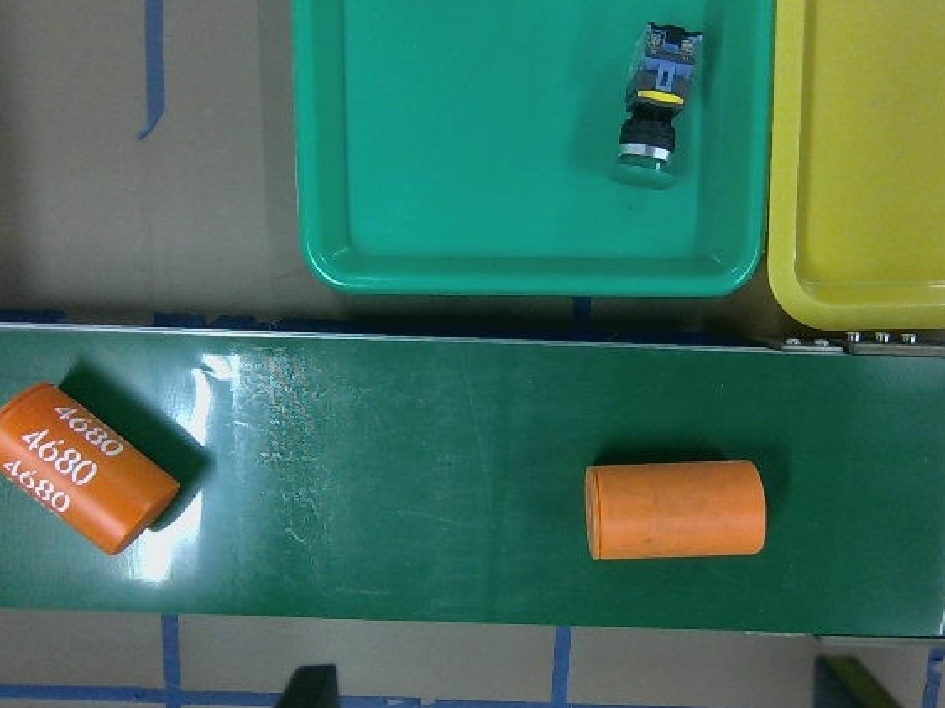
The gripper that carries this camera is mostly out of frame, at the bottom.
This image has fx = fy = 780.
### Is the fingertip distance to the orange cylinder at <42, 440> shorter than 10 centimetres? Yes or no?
no

